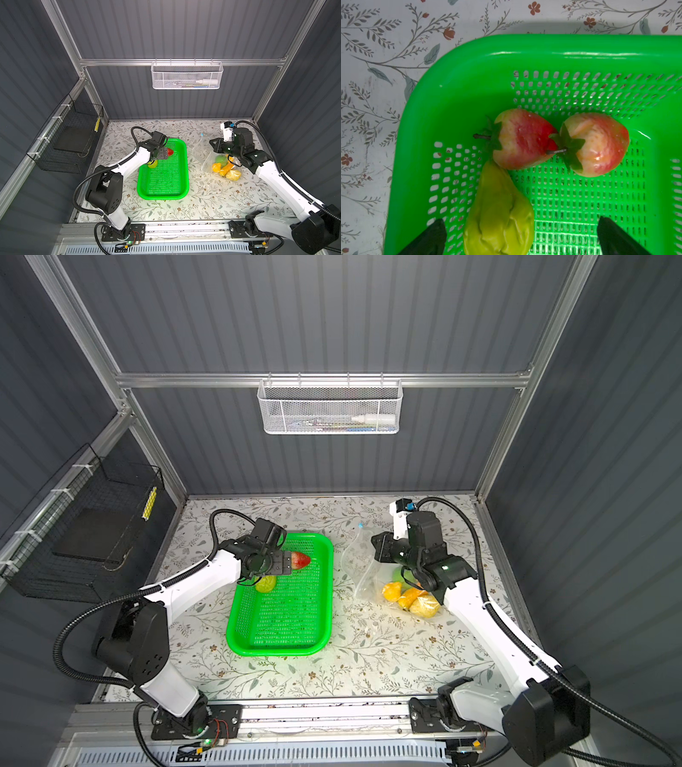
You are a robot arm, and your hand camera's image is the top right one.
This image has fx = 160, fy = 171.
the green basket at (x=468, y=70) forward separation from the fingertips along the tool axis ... 54 mm
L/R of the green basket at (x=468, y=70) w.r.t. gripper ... Left
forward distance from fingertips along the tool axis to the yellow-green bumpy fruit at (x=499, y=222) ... 23 mm
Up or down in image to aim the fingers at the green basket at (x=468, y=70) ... Up
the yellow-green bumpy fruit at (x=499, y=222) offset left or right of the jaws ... 17 mm left
